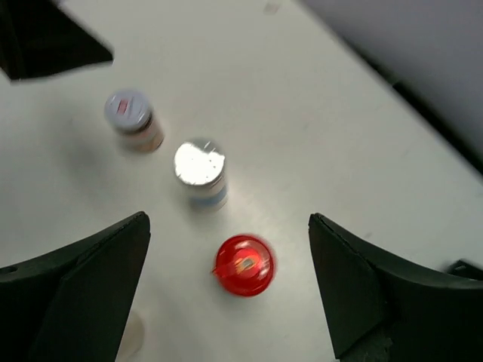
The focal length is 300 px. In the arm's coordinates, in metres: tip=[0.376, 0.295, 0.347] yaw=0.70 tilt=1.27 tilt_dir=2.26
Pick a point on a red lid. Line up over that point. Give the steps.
Red lid: at (243, 264)
Spot straight below the gripper: (228, 264)
Error right in the picture ~ 0.017 m
Error up in the picture ~ 0.000 m
Picture right, in the arm's axes = (cos(yaw), sin(yaw)) = (cos(0.70), sin(0.70)) = (0.765, 0.644)
Picture up, in the arm's axes = (-sin(yaw), cos(yaw)) = (-0.644, 0.765)
Move = error right * picture right + error up * picture up = 0.017 * (0.765, 0.644) + 0.000 * (-0.644, 0.765) = (0.013, 0.011) m
New position = tip + move = (0.376, 0.295) + (0.013, 0.011) = (0.389, 0.306) m
Distance to move = sqrt(0.013**2 + 0.011**2) = 0.017 m
Lined up before moving (within 0.02 m)? 0.017 < 0.02, so yes
